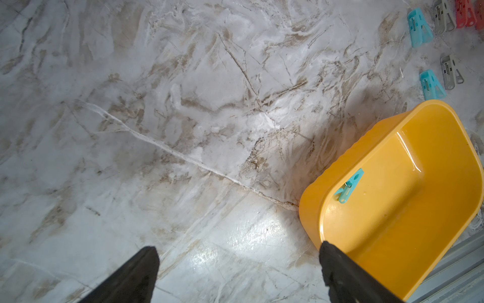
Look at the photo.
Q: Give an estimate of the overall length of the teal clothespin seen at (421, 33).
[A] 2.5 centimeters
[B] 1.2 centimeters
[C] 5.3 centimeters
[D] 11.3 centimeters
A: C
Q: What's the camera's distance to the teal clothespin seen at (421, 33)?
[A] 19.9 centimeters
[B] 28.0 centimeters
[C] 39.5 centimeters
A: B
